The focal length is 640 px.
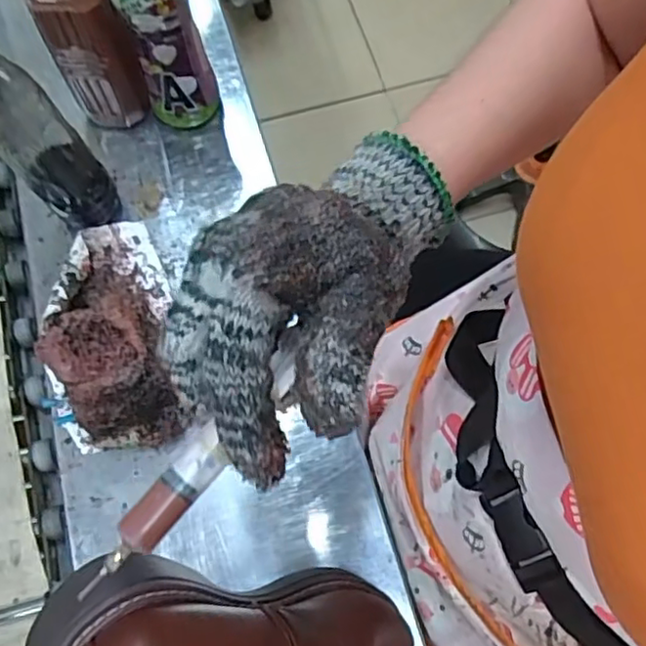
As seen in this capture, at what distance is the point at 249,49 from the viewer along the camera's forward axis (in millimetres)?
1578

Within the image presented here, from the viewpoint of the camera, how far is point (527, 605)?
0.34 metres

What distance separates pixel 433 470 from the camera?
394mm

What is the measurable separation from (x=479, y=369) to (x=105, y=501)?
300 mm

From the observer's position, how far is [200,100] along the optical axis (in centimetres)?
60.5

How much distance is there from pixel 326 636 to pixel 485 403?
6.07 inches

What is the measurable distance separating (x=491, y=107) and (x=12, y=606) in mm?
489

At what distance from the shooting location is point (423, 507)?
39.9 cm

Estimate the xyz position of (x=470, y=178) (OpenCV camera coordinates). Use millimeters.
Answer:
(73, -68, 314)

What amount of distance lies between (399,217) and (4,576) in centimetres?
43.4

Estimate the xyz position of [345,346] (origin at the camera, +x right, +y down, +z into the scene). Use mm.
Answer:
(9, 10, 235)

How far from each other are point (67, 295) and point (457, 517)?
0.35 meters

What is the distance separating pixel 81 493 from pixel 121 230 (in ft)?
0.75

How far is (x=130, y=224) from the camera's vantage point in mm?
580

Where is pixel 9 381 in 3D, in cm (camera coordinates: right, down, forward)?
(-26.9, 5.4, 56.1)

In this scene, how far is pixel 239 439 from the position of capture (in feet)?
0.79

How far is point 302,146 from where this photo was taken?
4.937 feet

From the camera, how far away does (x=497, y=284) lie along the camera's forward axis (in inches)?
17.26
